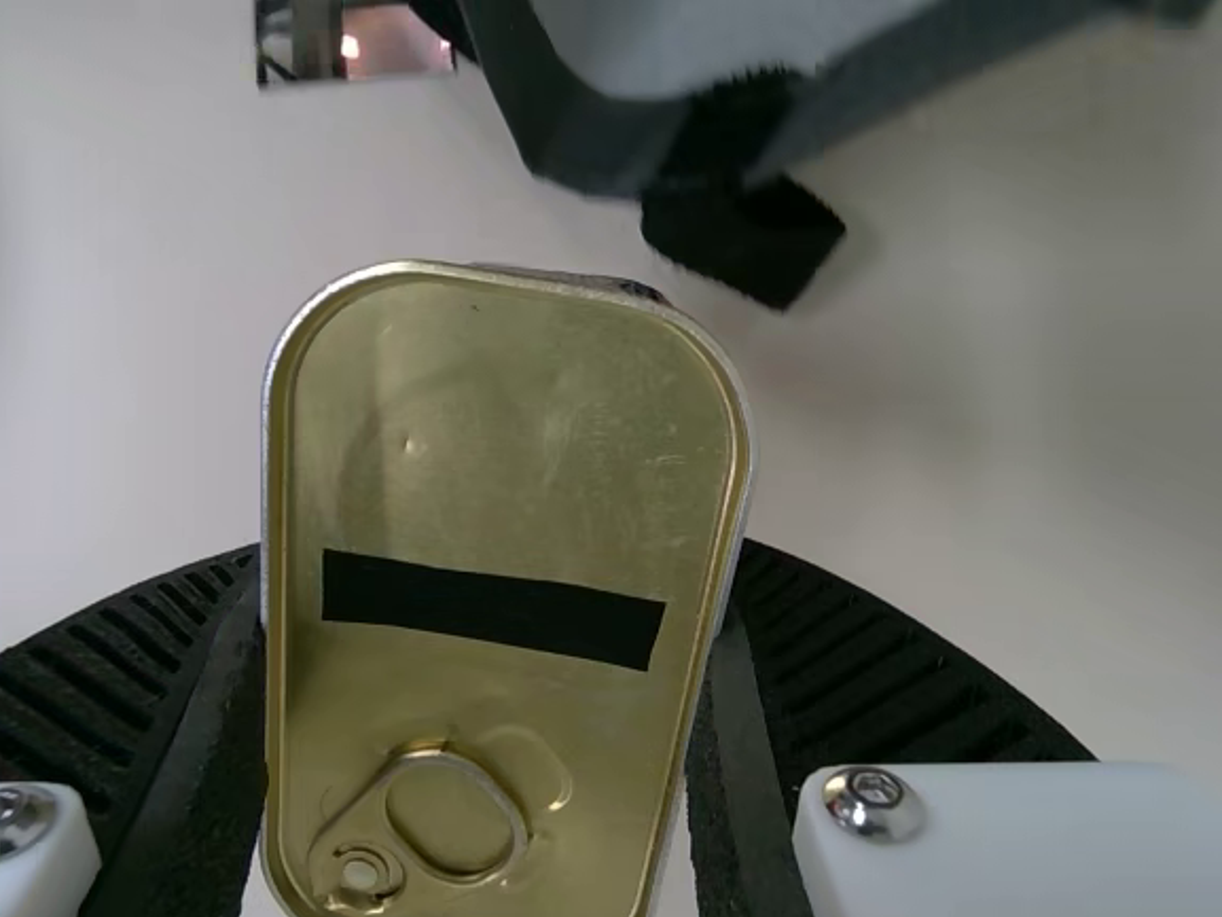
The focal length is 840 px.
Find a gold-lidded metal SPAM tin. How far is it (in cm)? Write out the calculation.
Position in the image: (502, 441)
Edges: (262, 611), (715, 642)
Size in the image = √((715 - 262)² + (642 - 611)²) = 454 px
Real size ≈ 5.3 cm
Distance from the camera = focal length · real size / size in the image = 840 · 5.3 / 454 = 9.8 cm
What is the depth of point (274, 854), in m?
0.106
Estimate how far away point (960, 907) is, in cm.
5.6
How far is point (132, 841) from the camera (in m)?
0.068
